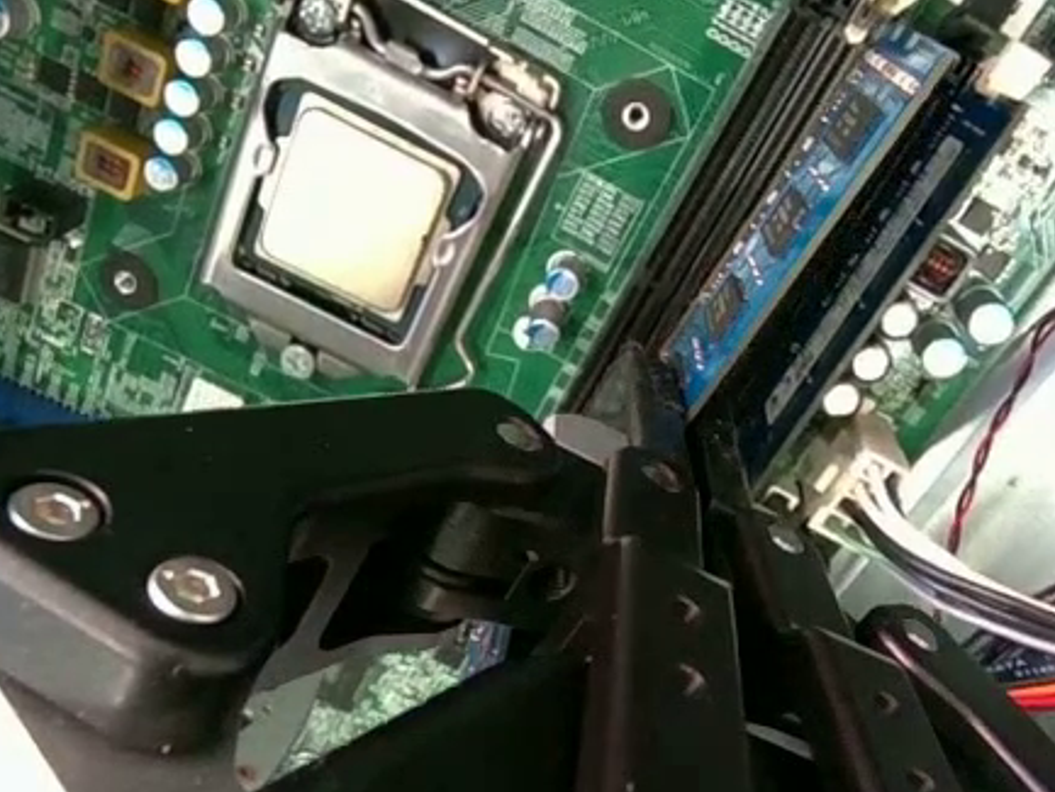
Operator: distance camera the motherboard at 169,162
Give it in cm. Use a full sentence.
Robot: The distance from the camera to the motherboard at 169,162 is 17.2 centimetres.
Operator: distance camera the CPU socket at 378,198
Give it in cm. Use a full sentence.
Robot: The distance from the camera to the CPU socket at 378,198 is 17.2 centimetres.
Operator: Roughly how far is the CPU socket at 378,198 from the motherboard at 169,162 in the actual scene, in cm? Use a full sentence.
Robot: Going straight from the CPU socket at 378,198 to the motherboard at 169,162 covers 3.8 centimetres.
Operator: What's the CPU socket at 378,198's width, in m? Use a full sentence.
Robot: The width across the CPU socket at 378,198 works out to 0.050 metres.
